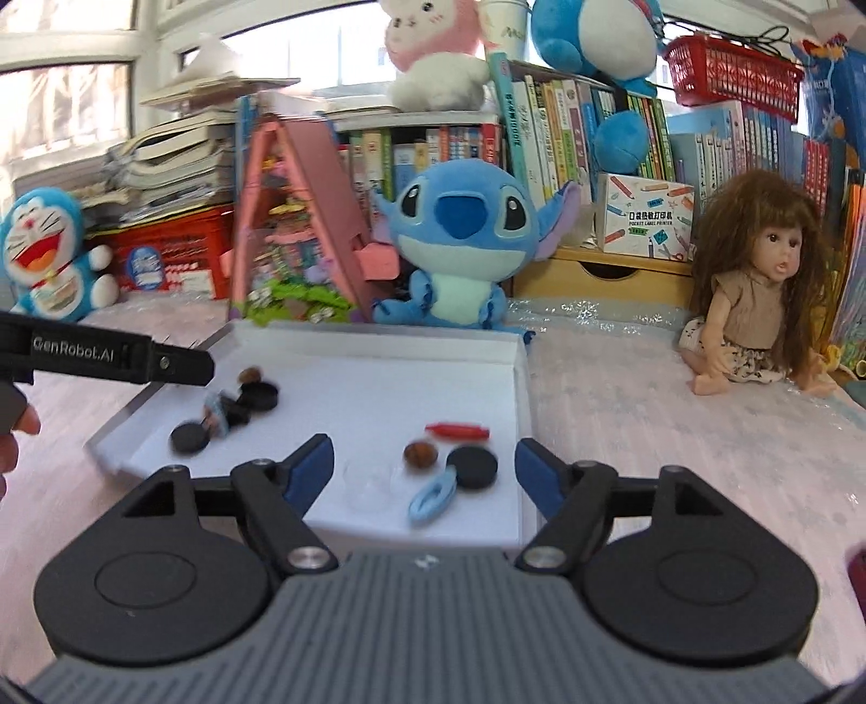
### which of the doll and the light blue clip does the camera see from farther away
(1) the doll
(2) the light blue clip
1

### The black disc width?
2.7 centimeters

